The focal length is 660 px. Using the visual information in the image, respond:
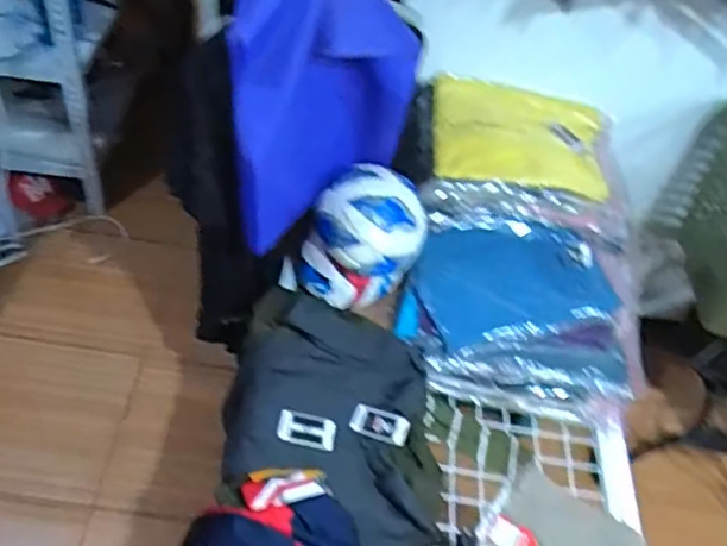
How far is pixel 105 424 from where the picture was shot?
1.55 meters

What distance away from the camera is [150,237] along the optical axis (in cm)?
196.9

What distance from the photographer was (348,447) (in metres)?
1.09

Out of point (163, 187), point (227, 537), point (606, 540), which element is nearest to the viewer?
point (227, 537)

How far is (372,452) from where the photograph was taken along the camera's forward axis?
1084 mm

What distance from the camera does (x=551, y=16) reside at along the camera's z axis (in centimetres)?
129.3

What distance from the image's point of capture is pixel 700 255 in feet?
4.70

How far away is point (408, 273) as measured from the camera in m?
1.24

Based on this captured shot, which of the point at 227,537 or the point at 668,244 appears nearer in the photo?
the point at 227,537

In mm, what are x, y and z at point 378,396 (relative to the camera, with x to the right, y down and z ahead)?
(24, 214, 1152)

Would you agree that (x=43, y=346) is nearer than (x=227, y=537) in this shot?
No

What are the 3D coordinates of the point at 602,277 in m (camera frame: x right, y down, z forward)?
(0.452, 0.009, 1.289)

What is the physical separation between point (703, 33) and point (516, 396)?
0.78m

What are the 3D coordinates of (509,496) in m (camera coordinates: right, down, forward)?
(0.237, 0.366, 1.110)

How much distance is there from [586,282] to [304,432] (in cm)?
59.9

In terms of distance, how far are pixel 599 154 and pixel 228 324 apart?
0.85 metres

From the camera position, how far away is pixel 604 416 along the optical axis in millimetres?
1163

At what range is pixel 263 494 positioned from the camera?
3.163ft

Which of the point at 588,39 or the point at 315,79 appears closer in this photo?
the point at 315,79

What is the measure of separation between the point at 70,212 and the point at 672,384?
179.8cm

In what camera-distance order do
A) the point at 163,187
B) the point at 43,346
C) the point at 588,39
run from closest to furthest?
the point at 588,39 → the point at 43,346 → the point at 163,187

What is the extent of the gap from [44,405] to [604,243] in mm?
1319

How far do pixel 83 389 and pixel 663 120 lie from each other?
147.6cm
